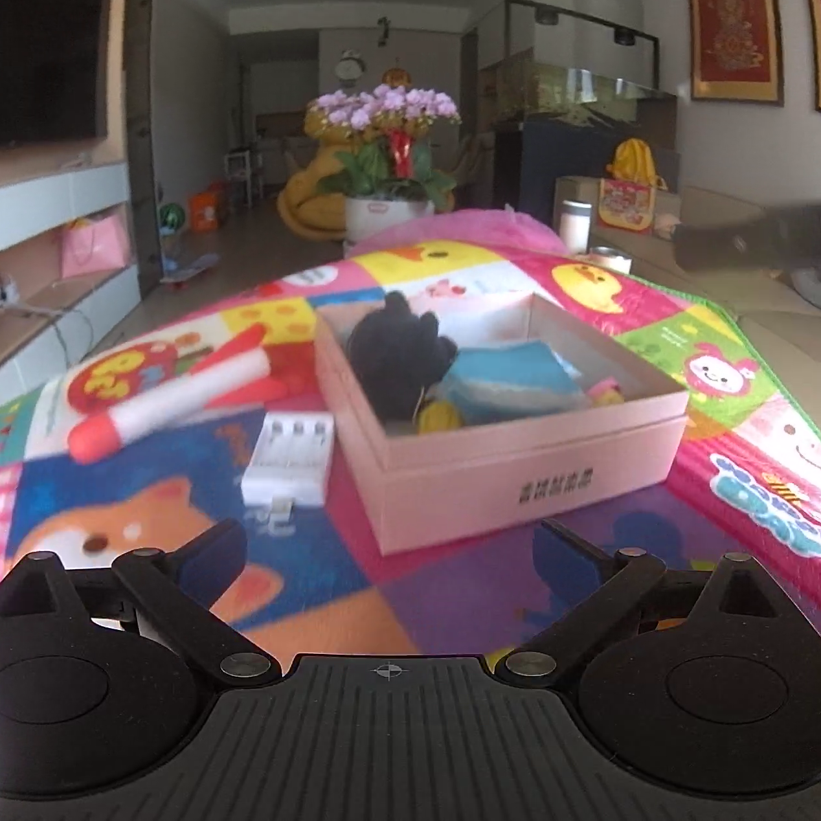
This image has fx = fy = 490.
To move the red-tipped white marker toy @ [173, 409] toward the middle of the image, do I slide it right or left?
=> Right.
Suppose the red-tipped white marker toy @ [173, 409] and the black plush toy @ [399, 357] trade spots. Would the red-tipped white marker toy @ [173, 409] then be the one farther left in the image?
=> No.
